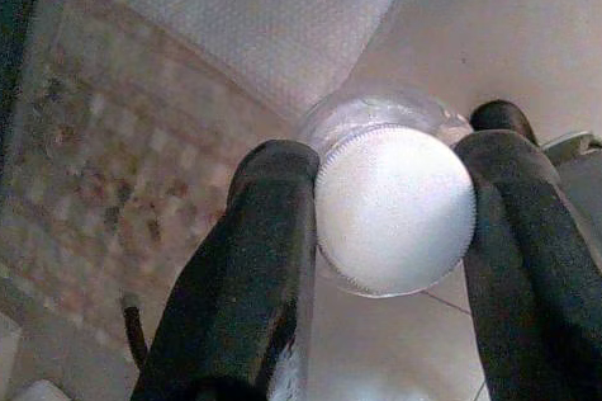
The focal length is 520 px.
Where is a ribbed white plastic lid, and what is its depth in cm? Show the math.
Pixel: (396, 207)
Edges: (395, 126), (395, 293)
Size in pixels = 293 - 126 = 167 px
Actual size ≈ 2.9 cm
Depth = focal length · actual size / size in pixels = 520 · 2.9 / 167 = 9.0 cm
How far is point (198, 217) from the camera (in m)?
0.731
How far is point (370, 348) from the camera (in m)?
0.695
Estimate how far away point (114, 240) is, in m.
0.776
